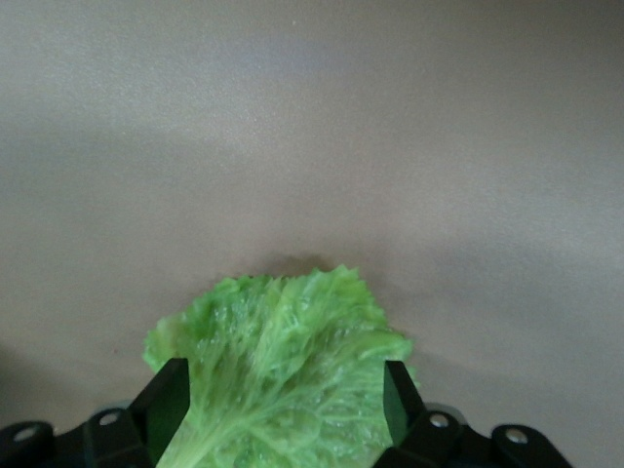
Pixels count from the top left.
Query: For the leaf at pixel (282, 380), what's the left/right correction for the gripper? Tell me briefly.
Result: Best guess: 3 millimetres left.
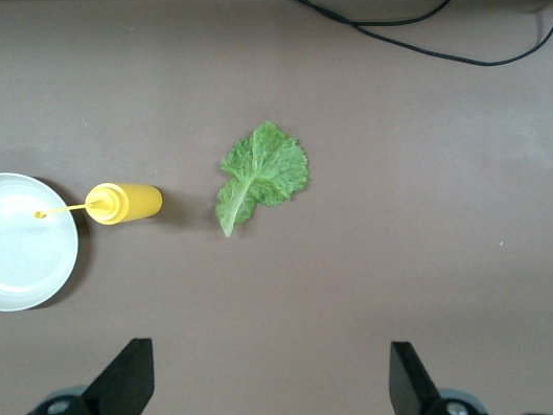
Query: For the green lettuce leaf at pixel (262, 175), what's the left/right correction for the gripper? Tell me briefly.
Result: Best guess: 41 millimetres left.
